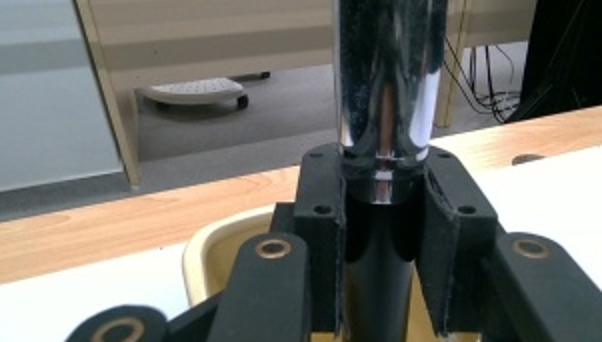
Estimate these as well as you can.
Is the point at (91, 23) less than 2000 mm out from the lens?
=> Yep
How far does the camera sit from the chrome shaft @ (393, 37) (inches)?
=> 2.9 in
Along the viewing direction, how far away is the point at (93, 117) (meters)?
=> 1.266 m
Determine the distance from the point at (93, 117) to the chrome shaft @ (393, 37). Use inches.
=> 52.8 in
